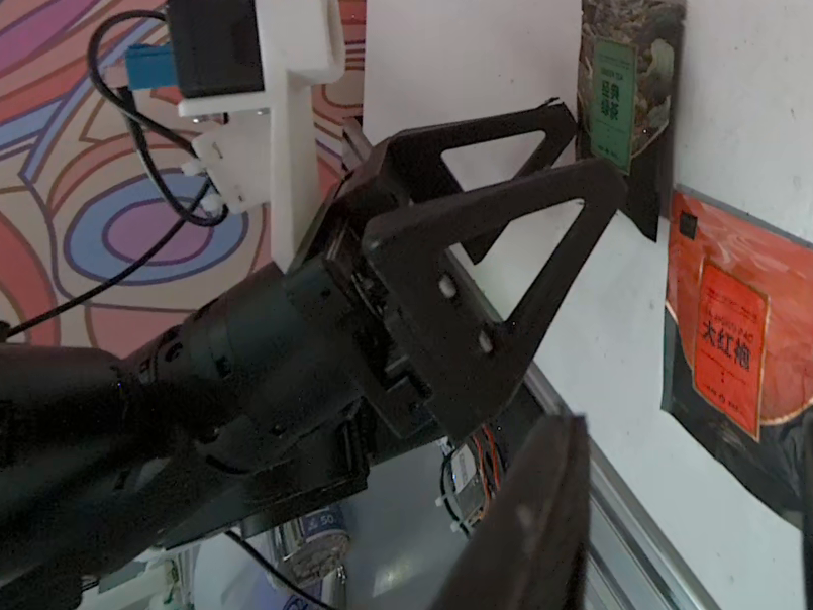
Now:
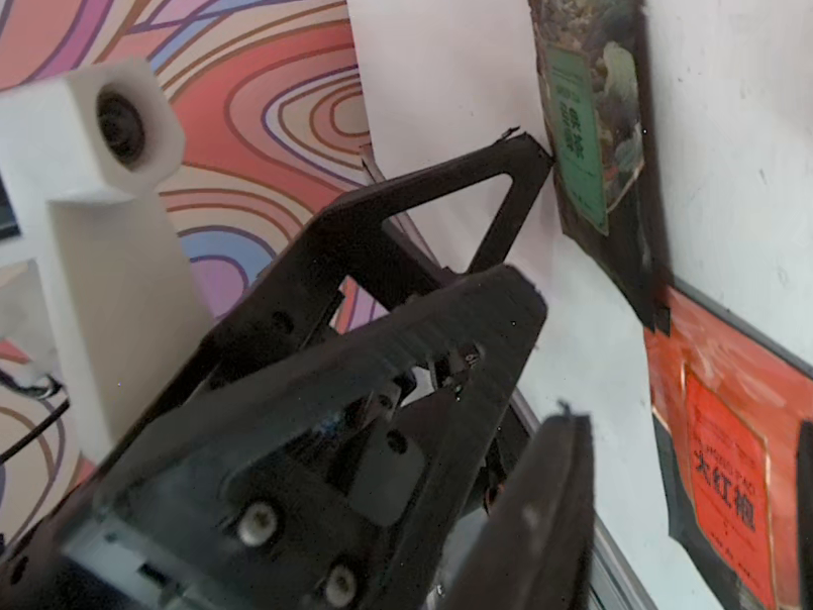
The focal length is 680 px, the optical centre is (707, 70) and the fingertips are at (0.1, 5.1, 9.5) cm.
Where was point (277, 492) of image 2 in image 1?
[456, 273]
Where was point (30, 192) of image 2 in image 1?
[277, 61]
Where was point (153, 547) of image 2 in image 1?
[385, 283]
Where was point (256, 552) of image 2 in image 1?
[447, 300]
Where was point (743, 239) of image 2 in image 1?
[768, 160]
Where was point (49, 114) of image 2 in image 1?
[303, 8]
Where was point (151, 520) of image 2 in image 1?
[388, 265]
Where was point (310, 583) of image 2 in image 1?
[472, 330]
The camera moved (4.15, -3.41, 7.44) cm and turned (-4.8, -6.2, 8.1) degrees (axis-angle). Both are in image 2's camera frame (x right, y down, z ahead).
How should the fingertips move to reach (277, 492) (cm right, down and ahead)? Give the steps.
Match in image 1: (456, 273)
Lens distortion: small
Corrected for the turn = (456, 273) rotated by (4.8, 6.2, -8.1) degrees = (566, 234)
Shift in x = 566 - 277 = 289 px
Pixels from centre = 566 - 707 = -141 px
Depth = (focal length * move right - pixels from centre * move ahead) / shift = (680 * 4.15 - (-141) * 7.44) / 289 = (2822 - (-1049.04)) / 289 = 3871.04 / 289 = 13.4 cm
Right of the camera ~ -8.5 cm
Down from the camera ~ 7.8 cm
Offset = (right, down, depth) - fingertips = (-8.5, 7.8, 13.4) - (0.1, 5.1, 9.5) = (-8.6, 2.7, 3.9) cm
If I closed now, would that point be between the fingertips? no
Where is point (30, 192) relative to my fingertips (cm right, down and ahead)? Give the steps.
Match in image 1: (277, 61)
Lens distortion: small
Corrected for the turn = (277, 61) rotated by (4.8, 6.2, -8.1) degrees = (372, 58)
Shift in x = 372 - 30 = 342 px
Pixels from centre = 372 - 707 = -335 px
Depth = (focal length * move right - pixels from centre * move ahead) / shift = (680 * 4.15 - (-335) * 7.44) / 342 = (2822 - (-2492.4)) / 342 = 5314.4 / 342 = 15.5 cm
Right of the camera ~ -15.5 cm
Down from the camera ~ 2.6 cm
Offset = (right, down, depth) - fingertips = (-15.5, 2.6, 15.5) - (0.1, 5.1, 9.5) = (-15.6, -2.5, 6.0) cm
If I closed now, would that point be between the fingertips? no
